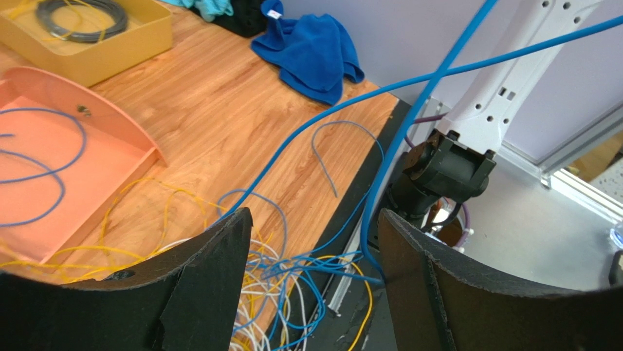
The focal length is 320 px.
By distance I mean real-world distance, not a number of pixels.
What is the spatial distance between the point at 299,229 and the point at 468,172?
21.4 cm

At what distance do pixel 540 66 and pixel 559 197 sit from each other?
1.391 feet

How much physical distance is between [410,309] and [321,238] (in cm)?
31.9

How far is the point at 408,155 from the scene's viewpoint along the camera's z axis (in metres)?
0.421

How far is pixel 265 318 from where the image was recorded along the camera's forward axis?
334mm

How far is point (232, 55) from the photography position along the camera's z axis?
56.5 centimetres

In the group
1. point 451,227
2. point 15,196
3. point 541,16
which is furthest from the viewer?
point 451,227

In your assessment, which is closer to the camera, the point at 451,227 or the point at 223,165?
the point at 223,165

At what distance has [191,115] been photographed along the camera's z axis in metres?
0.460

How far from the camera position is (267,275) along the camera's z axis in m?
0.361

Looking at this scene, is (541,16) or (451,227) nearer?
(541,16)

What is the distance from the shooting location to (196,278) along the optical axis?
0.263 ft

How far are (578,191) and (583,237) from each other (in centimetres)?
12.8

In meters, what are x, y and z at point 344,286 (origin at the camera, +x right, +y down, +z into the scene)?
(0.035, 0.130, 0.382)

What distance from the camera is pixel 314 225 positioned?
419mm

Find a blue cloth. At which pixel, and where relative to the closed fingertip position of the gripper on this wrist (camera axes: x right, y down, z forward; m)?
(315, 47), offset (-0.001, -0.253, 0.414)

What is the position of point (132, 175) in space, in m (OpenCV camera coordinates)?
(-0.208, -0.003, 0.356)

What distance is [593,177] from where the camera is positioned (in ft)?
6.357
